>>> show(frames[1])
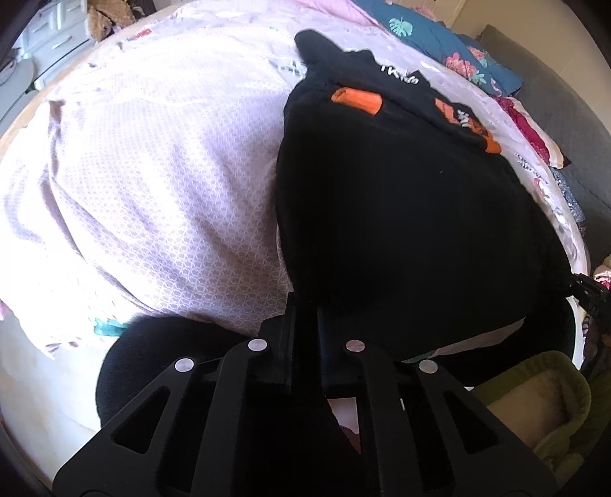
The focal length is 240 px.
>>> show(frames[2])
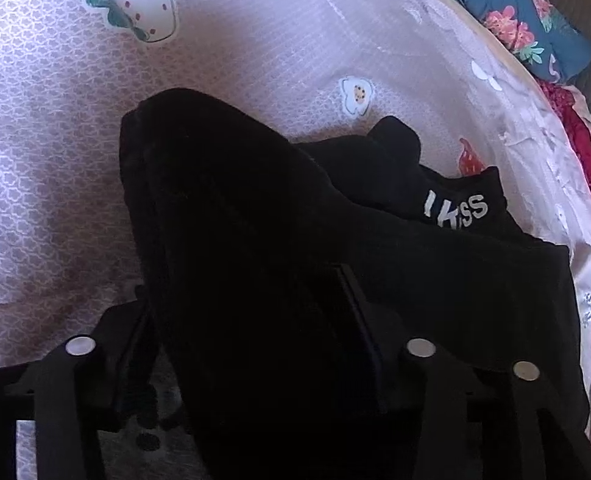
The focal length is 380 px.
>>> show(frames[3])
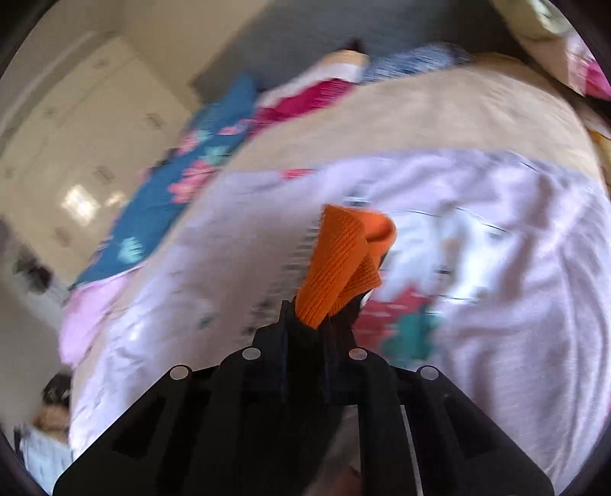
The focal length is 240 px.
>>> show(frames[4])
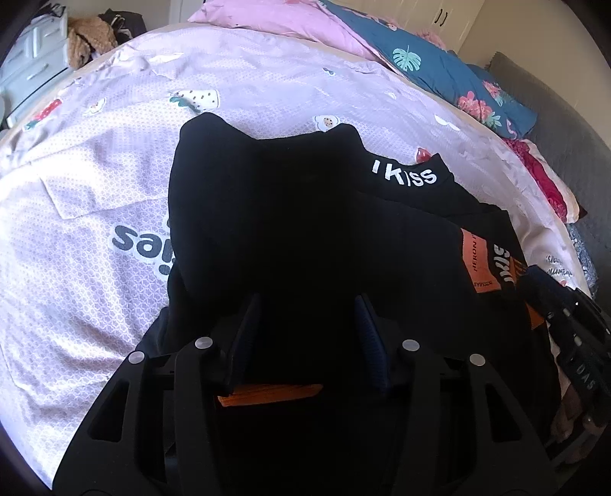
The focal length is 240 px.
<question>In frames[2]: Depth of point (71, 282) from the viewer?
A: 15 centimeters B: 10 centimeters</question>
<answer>B</answer>
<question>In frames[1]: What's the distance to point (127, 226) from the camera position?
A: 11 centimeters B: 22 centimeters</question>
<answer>A</answer>
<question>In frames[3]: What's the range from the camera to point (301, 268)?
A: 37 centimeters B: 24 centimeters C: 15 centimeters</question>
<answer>B</answer>
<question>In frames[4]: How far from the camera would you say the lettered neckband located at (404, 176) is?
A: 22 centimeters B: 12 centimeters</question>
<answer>A</answer>
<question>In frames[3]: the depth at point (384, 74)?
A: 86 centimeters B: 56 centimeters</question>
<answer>B</answer>
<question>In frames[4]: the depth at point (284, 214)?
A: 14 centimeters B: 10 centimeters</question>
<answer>A</answer>
